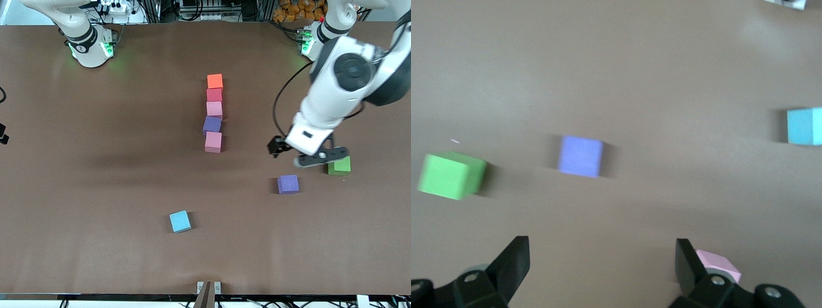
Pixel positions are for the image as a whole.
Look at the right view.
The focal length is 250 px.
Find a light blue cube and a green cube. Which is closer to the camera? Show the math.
Light blue cube: pixel (803, 125), depth: about 42.9 cm
Green cube: pixel (450, 175), depth: about 38.4 cm
Comparison: 38.4 < 42.9
Answer: green cube
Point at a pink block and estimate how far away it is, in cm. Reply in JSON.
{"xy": [718, 262], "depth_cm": 44.2}
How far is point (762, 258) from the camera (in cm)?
49.1
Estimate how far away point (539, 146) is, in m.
0.446
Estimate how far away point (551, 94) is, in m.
0.439
